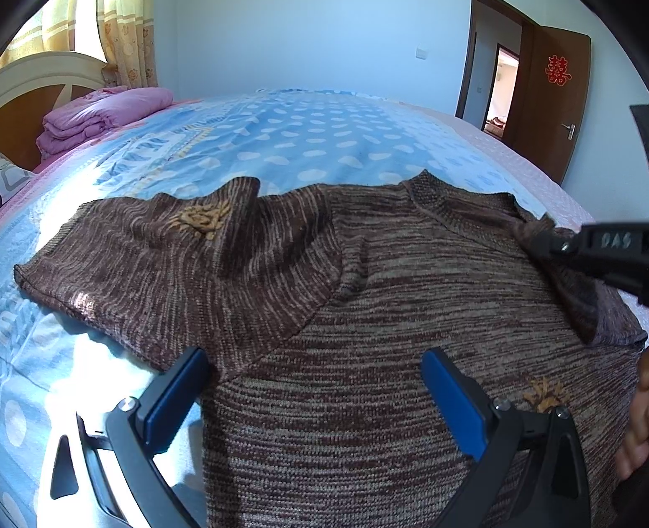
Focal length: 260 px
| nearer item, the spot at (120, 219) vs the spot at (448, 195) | The spot at (120, 219). |
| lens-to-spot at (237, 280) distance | 14.0cm. |
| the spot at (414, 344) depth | 11.6cm. |
